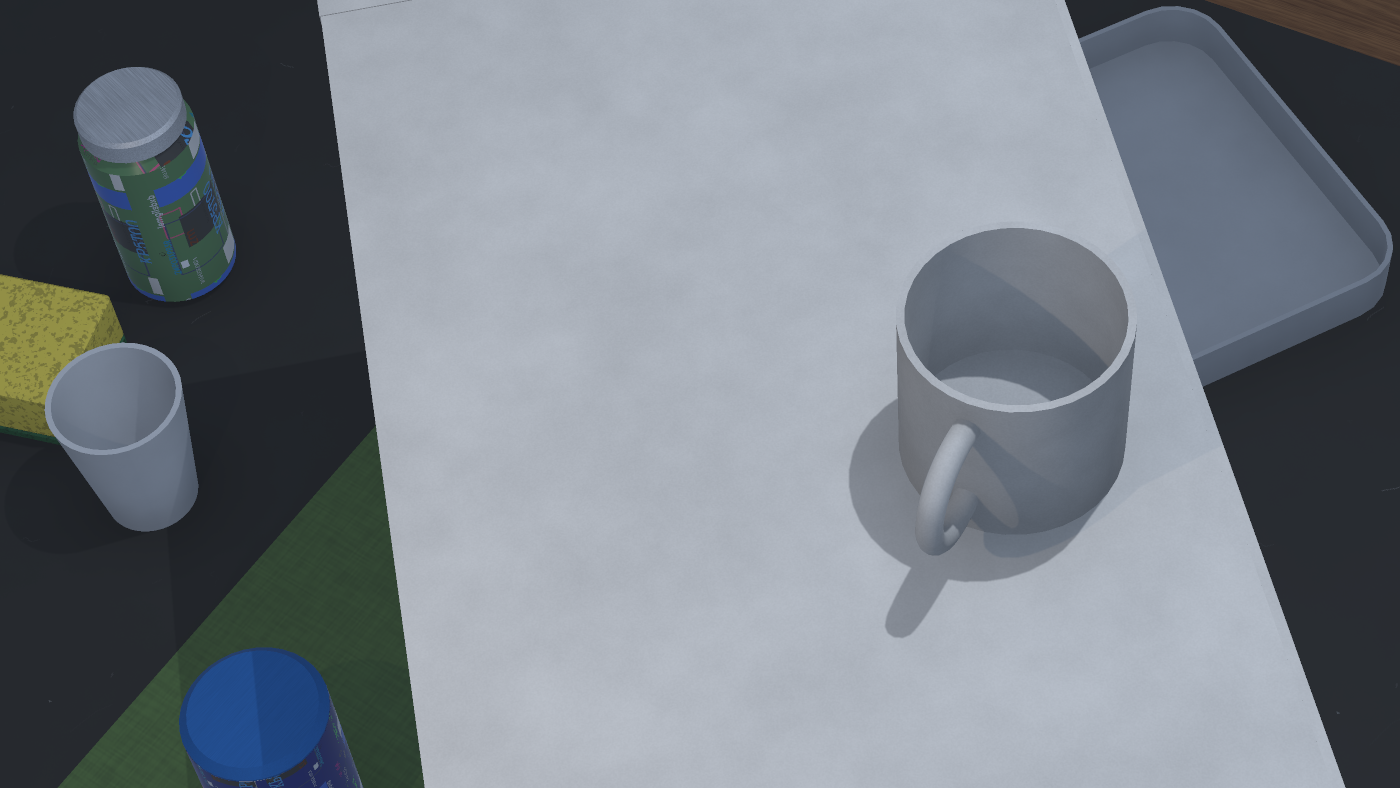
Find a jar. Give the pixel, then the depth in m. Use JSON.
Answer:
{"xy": [154, 183], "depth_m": 1.414}

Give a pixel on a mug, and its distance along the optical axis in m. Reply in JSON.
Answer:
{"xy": [1012, 349], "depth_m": 1.052}

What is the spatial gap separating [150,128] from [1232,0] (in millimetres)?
1525

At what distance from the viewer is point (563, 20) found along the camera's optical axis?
1174mm

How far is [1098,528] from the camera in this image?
1.008 meters

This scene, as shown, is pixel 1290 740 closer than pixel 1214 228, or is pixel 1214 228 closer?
pixel 1290 740

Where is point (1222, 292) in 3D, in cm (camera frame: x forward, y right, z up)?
(144.9, 27.2, 5.3)

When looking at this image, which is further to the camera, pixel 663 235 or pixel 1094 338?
pixel 663 235

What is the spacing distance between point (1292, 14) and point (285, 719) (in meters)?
1.718

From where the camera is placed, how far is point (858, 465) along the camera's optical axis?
1032 mm

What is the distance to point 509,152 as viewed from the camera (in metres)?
1.133

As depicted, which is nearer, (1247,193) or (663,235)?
(663,235)

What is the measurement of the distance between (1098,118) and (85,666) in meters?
0.579

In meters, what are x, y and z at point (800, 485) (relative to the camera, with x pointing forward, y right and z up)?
(1.028, 0.037, -0.034)

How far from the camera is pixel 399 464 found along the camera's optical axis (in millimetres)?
1047

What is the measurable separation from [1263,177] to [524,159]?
52.0 centimetres

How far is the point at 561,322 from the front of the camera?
1080 millimetres

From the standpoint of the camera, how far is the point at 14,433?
4.760ft

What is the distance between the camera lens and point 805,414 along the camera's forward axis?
1047 mm
